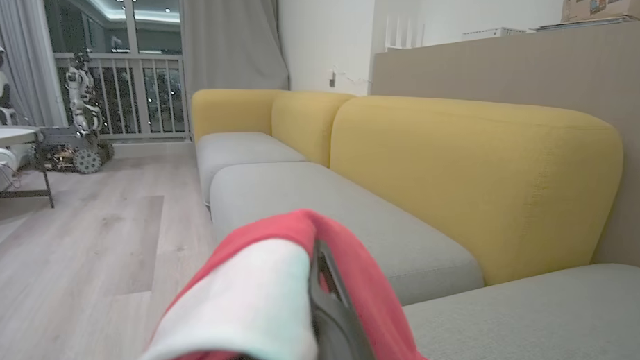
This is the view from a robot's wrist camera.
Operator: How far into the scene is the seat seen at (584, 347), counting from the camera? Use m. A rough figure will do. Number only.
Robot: 0.52
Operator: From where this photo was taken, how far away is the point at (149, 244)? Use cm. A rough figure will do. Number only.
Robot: 160
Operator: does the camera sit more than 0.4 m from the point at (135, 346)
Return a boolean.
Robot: true
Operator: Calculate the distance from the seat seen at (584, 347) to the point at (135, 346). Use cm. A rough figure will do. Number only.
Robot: 106
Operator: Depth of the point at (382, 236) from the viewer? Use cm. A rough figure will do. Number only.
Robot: 90
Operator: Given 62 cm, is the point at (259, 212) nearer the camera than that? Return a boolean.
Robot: false
